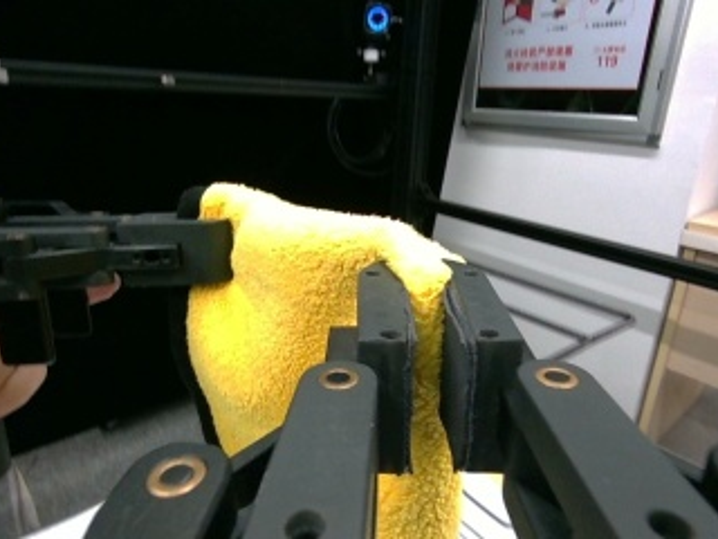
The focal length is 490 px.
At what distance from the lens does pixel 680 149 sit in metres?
1.17

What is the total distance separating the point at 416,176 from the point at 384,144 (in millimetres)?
162

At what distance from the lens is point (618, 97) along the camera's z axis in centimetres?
125.7

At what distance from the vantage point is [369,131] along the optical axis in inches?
60.59

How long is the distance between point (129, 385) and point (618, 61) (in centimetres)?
160.9

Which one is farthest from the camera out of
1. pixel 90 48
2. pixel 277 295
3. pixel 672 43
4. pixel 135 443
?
pixel 135 443

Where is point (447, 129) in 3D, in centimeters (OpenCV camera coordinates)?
(28.0, -44.1, 152.5)

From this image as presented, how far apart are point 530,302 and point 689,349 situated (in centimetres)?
47.1

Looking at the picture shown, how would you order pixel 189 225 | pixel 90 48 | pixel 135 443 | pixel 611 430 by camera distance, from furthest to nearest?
pixel 135 443
pixel 90 48
pixel 189 225
pixel 611 430

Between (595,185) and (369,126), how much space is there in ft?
2.27

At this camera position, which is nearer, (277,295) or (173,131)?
(277,295)

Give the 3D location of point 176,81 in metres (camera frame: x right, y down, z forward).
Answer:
(-0.400, -0.411, 1.077)

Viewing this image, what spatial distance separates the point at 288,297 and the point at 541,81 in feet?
4.87

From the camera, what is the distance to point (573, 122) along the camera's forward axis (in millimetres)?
1349

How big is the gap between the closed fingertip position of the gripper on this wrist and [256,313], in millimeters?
70

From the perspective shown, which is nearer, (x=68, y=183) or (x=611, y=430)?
(x=611, y=430)

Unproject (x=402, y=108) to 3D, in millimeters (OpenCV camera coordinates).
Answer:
(131, -477, 1444)

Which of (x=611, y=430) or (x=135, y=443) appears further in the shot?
(x=135, y=443)

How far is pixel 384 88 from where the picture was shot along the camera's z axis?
142.6 cm

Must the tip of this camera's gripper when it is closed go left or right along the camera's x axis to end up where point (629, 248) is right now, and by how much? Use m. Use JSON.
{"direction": "right", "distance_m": 0.577}

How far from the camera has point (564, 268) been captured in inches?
58.73

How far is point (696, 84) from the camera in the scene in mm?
1125

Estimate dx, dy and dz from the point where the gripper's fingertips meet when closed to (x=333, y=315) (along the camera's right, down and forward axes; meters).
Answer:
(-0.019, 0.006, 0.023)

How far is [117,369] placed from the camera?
4.573ft

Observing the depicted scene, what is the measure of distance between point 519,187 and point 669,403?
32.03 inches

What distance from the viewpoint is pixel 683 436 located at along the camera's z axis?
1.53 m

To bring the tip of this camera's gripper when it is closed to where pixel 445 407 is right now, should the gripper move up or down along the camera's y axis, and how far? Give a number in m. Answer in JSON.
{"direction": "down", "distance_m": 0.020}
